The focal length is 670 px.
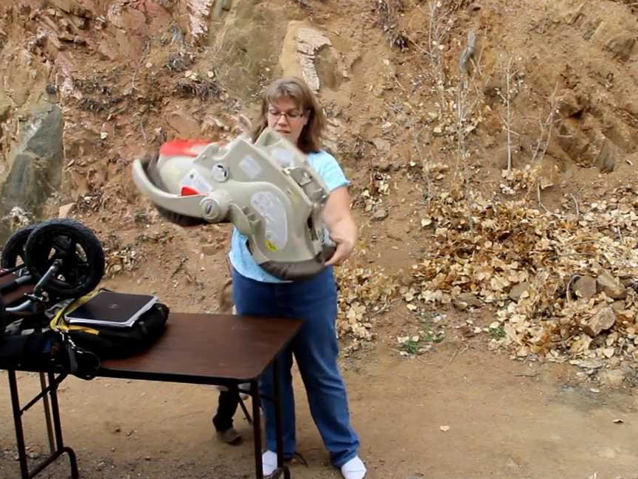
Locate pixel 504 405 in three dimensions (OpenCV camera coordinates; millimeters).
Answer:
(1059, 949, 3774)

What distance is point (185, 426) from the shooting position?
3802 mm

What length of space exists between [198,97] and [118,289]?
1.94m

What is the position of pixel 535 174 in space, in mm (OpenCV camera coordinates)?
(1815, -545, 5514)

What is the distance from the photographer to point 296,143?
2.72m

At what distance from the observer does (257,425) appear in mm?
2542

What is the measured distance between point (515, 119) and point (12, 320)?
462cm

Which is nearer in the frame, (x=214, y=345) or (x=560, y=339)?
(x=214, y=345)

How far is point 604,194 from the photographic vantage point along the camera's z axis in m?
5.49

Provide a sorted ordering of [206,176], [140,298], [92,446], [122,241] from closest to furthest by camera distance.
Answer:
[206,176], [140,298], [92,446], [122,241]

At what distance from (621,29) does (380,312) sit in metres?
3.62

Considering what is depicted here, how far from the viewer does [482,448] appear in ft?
11.0

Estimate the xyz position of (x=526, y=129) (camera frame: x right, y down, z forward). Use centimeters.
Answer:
(186, -98, 588)

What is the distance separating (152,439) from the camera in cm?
371

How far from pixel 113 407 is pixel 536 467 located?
2477 millimetres

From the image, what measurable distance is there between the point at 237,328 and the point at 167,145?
778 millimetres

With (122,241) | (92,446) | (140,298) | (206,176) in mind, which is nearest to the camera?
(206,176)

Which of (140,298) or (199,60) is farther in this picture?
(199,60)

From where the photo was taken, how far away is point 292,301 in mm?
2795

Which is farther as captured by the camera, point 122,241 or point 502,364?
point 122,241

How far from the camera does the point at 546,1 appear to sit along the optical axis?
6.32m

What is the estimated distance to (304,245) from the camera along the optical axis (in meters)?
2.42

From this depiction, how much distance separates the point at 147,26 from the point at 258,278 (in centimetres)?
491
